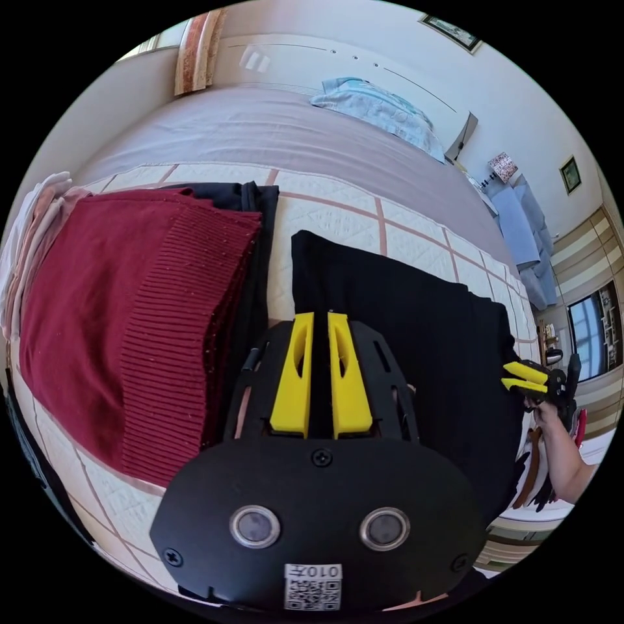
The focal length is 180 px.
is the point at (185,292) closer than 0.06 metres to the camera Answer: no
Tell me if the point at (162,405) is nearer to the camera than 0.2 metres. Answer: yes
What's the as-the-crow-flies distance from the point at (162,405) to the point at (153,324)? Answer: 0.062 metres
